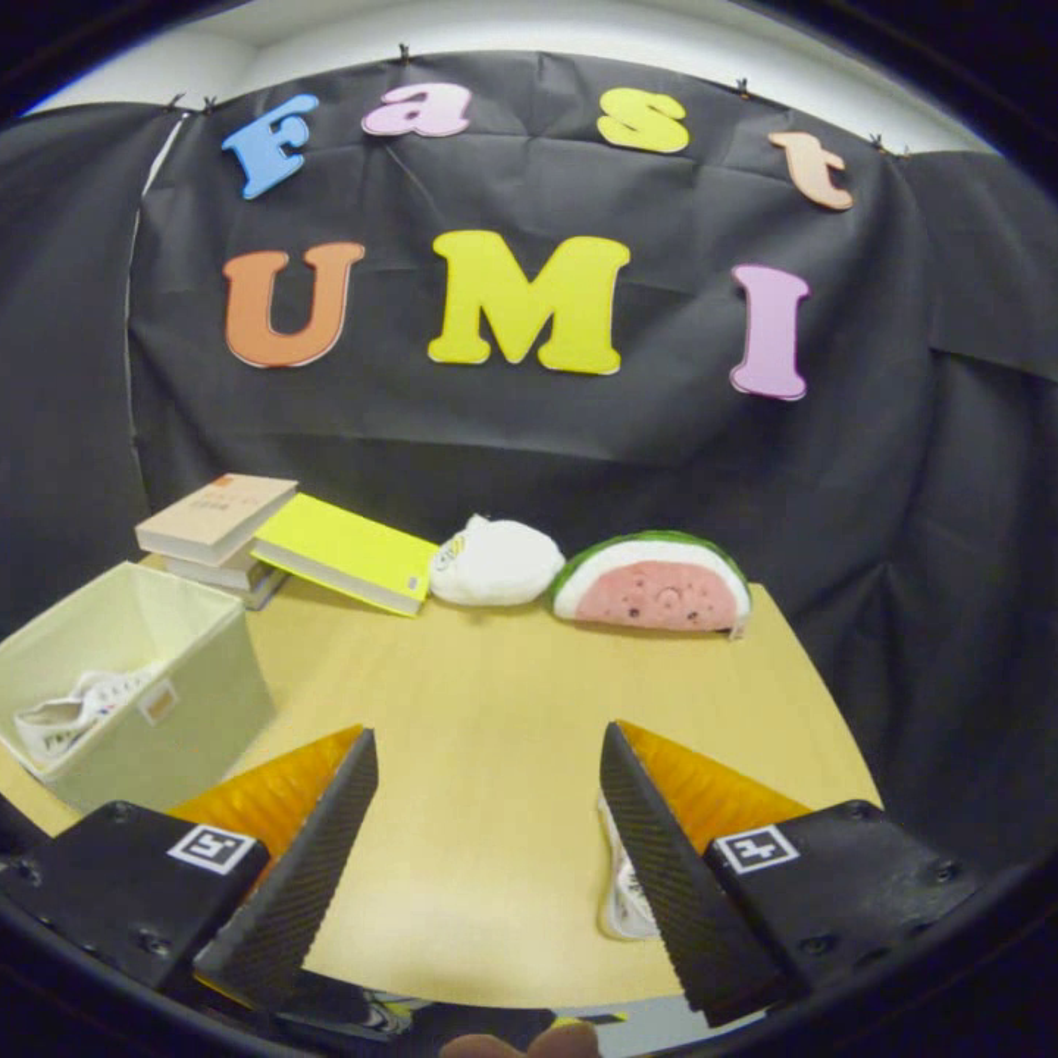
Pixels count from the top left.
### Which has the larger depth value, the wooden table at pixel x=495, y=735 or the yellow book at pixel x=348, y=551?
the yellow book

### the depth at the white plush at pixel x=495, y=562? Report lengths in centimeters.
67.4 cm

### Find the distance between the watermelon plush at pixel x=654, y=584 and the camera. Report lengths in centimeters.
63.7 cm

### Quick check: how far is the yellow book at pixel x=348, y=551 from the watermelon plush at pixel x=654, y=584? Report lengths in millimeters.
448 mm

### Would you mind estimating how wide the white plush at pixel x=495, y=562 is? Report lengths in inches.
7.8 in

